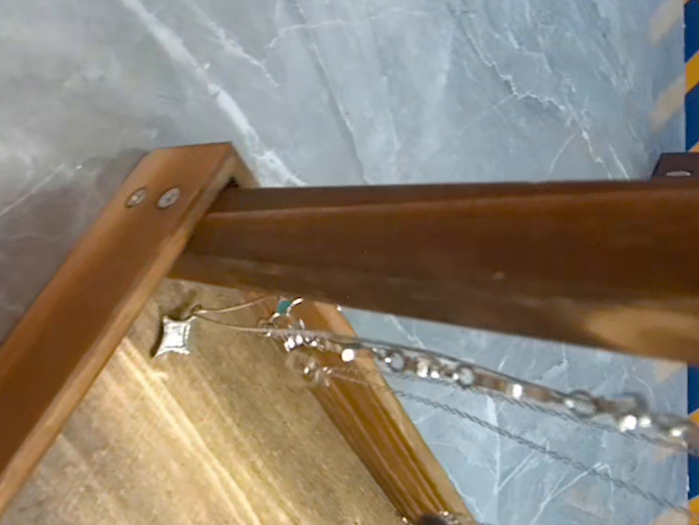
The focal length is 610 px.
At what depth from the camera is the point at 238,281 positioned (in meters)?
0.150

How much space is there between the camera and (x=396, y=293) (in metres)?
0.122

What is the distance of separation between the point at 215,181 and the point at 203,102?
5.4 centimetres

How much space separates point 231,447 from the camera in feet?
0.735

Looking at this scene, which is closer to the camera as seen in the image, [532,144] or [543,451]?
[532,144]

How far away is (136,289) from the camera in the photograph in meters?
0.142

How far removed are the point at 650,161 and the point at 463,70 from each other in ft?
0.998

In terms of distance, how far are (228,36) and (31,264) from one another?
10.4 cm

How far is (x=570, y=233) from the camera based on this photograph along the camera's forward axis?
105 millimetres

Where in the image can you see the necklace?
(174,335)

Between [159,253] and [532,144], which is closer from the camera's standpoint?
[159,253]

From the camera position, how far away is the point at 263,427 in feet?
0.776

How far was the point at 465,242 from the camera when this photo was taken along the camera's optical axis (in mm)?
114

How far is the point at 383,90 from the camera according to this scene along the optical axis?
0.954 ft

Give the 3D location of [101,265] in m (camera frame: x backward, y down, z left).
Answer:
(-0.154, 0.001, 0.065)

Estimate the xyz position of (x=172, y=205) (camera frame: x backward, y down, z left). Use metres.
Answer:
(-0.158, -0.014, 0.046)

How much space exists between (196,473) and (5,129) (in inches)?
4.95

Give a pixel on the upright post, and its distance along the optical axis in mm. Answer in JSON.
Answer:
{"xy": [608, 253], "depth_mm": 101}

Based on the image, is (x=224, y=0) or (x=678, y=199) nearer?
(x=678, y=199)
